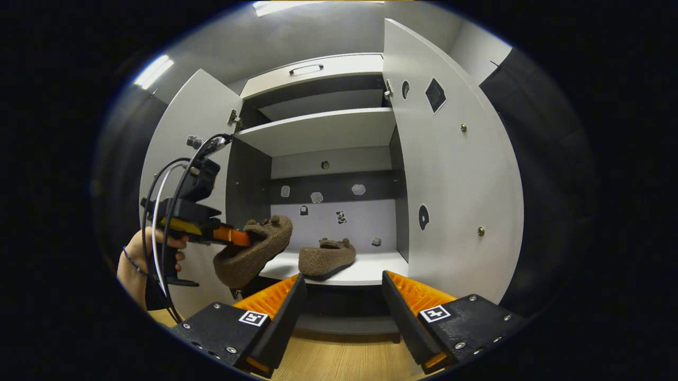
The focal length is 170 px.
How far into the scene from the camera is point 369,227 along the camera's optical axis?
607 mm

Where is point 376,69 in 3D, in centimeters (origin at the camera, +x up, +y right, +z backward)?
(44.7, 11.4, -37.9)

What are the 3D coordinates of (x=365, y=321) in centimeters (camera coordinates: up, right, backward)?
(-41.7, 7.5, -35.6)

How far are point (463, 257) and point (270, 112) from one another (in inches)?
29.86

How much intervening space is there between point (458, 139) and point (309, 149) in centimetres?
59.2

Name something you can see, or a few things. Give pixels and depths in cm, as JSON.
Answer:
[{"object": "cabinet shelf", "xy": [371, 270], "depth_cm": 39.5}]

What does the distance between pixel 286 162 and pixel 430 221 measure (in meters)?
0.627

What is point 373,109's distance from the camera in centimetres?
39.2

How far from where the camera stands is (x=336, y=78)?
0.408 m

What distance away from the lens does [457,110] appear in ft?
0.367

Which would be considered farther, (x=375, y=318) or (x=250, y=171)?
(x=250, y=171)

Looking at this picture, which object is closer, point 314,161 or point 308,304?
point 308,304

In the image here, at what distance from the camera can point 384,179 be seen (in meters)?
0.617

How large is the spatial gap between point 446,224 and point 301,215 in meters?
0.560

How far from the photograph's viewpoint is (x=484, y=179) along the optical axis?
95 mm

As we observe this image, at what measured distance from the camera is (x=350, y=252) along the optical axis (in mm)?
454

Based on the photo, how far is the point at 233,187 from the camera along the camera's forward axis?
0.451 metres

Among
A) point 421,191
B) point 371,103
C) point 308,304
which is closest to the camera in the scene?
point 421,191
